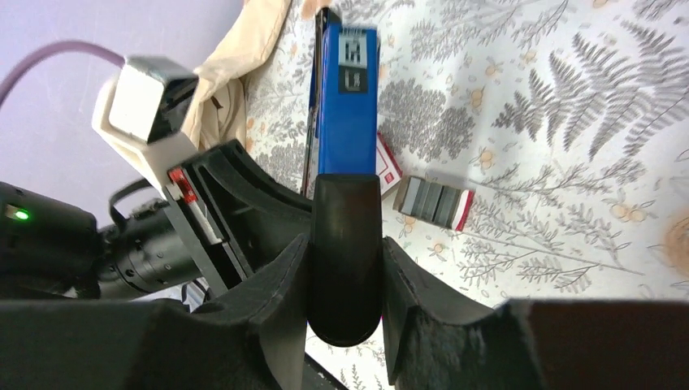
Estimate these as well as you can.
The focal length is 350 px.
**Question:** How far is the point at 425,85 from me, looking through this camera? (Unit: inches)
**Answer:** 14.4

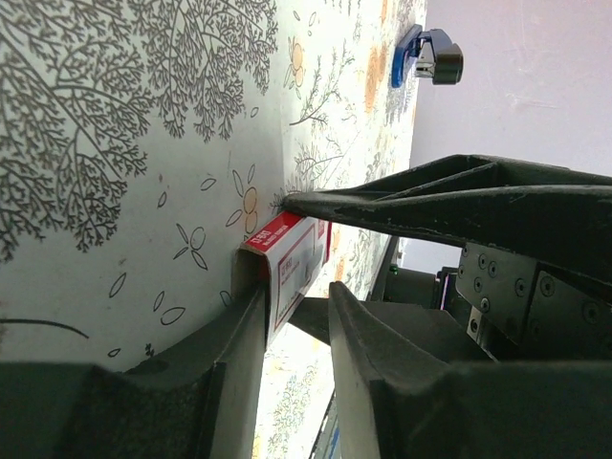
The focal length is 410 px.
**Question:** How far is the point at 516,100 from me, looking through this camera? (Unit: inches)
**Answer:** 25.4

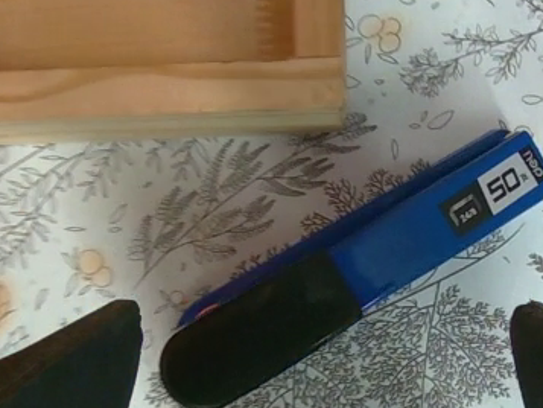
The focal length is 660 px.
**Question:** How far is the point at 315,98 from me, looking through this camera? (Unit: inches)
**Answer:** 8.0

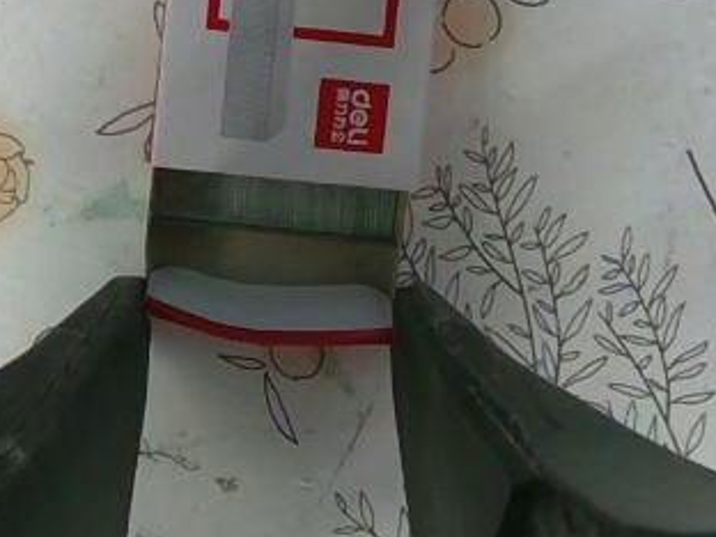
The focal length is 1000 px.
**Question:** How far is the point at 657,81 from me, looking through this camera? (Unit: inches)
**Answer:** 6.2

